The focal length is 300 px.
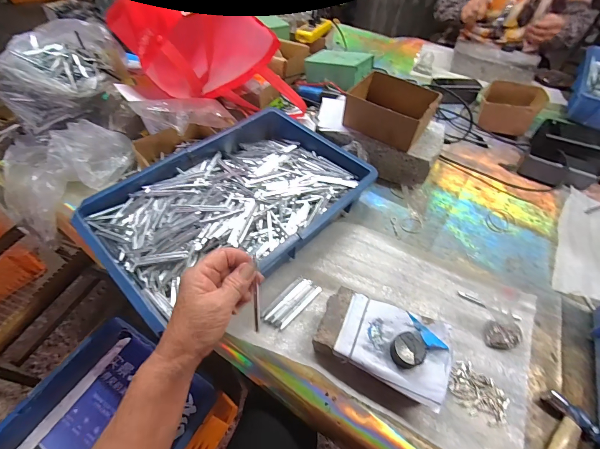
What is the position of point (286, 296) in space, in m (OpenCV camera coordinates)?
(-0.020, 0.110, 0.454)

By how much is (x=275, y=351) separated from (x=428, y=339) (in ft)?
0.66

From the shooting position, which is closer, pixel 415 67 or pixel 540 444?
pixel 540 444

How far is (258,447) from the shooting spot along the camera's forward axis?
415mm

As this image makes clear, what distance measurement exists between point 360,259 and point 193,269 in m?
0.29

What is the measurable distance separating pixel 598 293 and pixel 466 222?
0.699ft

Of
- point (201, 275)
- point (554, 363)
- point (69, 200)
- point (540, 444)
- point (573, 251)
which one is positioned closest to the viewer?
point (201, 275)

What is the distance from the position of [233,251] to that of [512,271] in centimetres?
48.0

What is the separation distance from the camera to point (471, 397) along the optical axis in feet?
1.27

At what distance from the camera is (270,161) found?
578mm

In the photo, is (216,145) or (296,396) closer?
(296,396)

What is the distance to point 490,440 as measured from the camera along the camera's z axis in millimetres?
361

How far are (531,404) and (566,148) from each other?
509 mm

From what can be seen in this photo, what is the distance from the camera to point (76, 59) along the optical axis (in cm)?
60.0

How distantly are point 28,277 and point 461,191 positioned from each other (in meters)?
1.28

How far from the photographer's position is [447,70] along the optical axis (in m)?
0.94

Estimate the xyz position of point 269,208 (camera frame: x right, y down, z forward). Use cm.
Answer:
(-5.2, -2.7, 50.9)

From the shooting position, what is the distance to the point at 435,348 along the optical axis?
1.236 feet

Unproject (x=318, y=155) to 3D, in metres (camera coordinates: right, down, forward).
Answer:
(0.037, -0.139, 0.599)

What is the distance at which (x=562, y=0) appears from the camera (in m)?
0.94

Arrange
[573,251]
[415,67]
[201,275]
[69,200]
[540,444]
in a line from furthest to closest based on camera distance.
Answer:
[415,67]
[69,200]
[573,251]
[540,444]
[201,275]

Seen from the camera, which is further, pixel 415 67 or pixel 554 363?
pixel 415 67

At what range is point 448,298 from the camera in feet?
1.54
